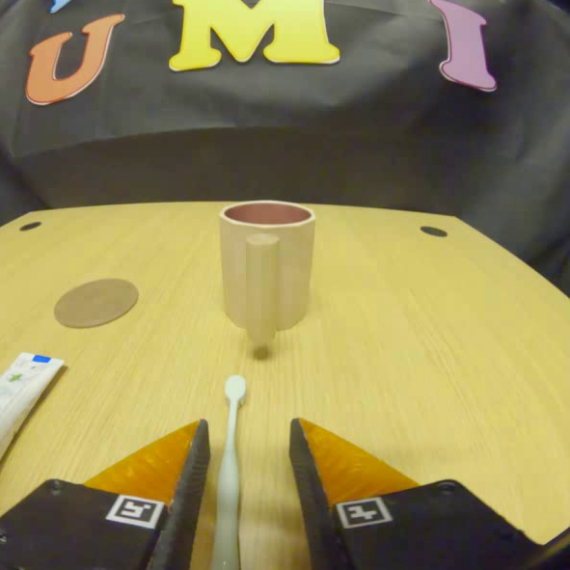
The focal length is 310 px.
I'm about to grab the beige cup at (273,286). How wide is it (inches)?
2.8 in
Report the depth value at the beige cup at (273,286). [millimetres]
207 mm
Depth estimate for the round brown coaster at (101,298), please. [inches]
12.0 in
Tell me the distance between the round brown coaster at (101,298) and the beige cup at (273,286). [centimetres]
20.4 cm
